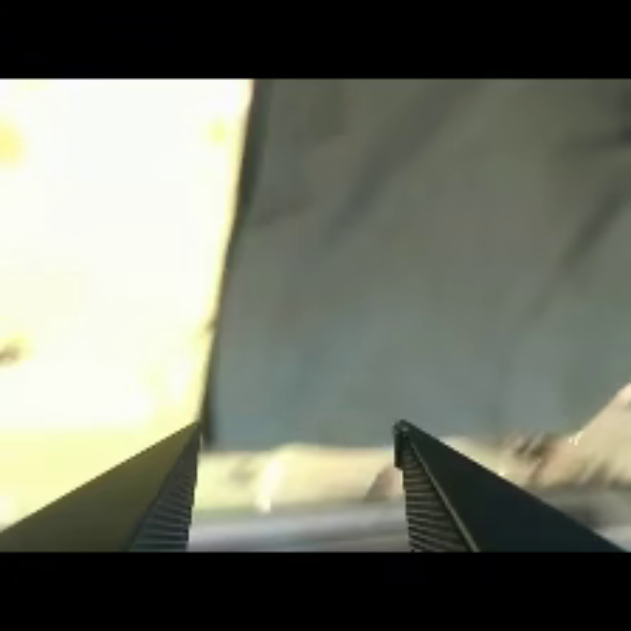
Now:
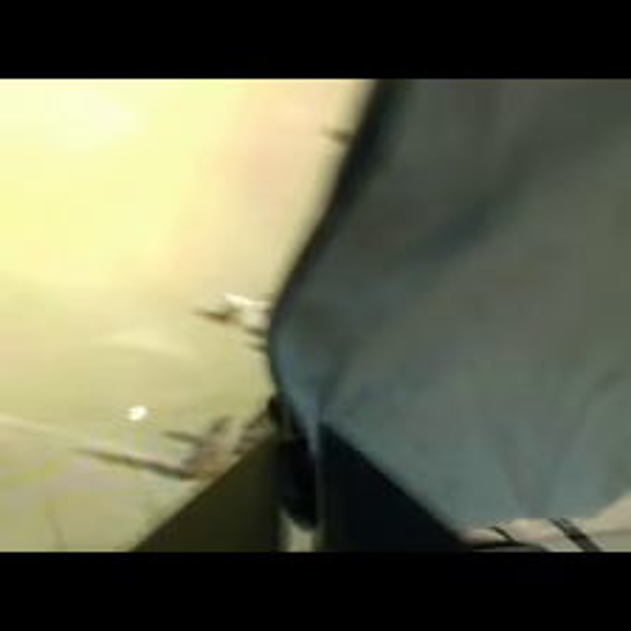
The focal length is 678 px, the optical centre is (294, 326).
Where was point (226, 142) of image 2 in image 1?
[142, 178]
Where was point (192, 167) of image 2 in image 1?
[124, 197]
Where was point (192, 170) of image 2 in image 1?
[125, 199]
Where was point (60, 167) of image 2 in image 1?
[44, 210]
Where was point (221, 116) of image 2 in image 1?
[134, 163]
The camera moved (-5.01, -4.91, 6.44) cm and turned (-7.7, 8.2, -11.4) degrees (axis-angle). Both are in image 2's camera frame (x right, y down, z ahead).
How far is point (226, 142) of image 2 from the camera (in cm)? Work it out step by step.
Same point in image 1: (142, 178)
Lens distortion: small
With the camera's turn undone = (142, 178) rotated by (7.7, -8.2, 11.4) degrees = (73, 31)
Parallax in x = 73 - 226 = -153 px
Pixels from centre = 73 - 294 = -221 px
Depth = (focal length * move right - pixels from centre * move ahead) / parallax = (678 * (-5.01) - (-221) * 6.44) / (-153) = (-3396.78 - (-1423.24)) / (-153) = -1973.54 / (-153) = 12.9 cm
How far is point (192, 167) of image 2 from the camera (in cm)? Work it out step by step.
Same point in image 1: (124, 197)
Lens distortion: small
With the camera's turn undone = (124, 197) rotated by (7.7, -8.2, 11.4) degrees = (49, 47)
Parallax in x = 49 - 192 = -143 px
Pixels from centre = 49 - 294 = -245 px
Depth = (focal length * move right - pixels from centre * move ahead) / parallax = (678 * (-5.01) - (-245) * 6.44) / (-143) = (-3396.78 - (-1577.8)) / (-143) = -1818.98 / (-143) = 12.7 cm
